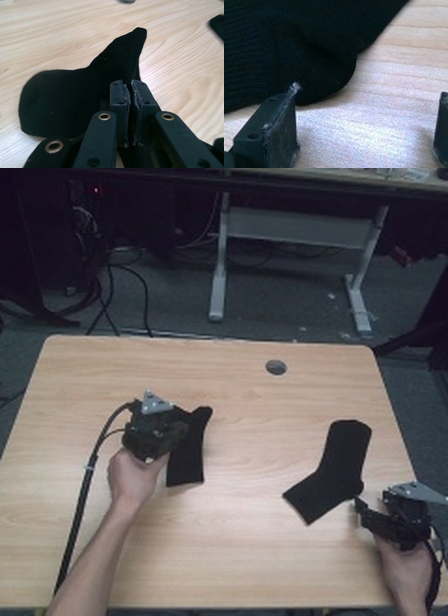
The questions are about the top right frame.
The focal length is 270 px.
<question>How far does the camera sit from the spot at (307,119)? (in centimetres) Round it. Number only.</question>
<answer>11</answer>
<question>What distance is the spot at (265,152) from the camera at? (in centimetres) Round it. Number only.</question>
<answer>6</answer>
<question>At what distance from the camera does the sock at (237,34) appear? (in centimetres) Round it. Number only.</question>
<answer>13</answer>
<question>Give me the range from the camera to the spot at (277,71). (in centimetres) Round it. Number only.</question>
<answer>12</answer>
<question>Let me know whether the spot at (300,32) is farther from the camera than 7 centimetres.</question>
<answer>yep</answer>
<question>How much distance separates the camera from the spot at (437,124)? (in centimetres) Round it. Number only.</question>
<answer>9</answer>
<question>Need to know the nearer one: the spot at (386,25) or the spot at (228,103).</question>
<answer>spot at (228,103)</answer>
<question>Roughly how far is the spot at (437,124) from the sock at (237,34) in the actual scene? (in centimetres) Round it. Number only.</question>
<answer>10</answer>
